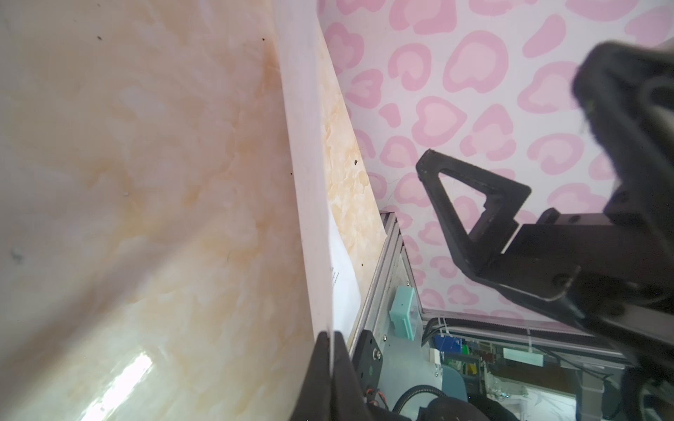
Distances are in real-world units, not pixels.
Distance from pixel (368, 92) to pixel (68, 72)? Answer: roughly 34.4 centimetres
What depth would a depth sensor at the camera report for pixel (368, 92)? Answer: roughly 37.2 centimetres
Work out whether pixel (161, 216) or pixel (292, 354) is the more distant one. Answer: pixel (292, 354)
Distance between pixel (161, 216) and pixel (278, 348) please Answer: roughly 12.2 centimetres
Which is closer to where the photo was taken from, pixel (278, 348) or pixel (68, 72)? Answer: pixel (68, 72)
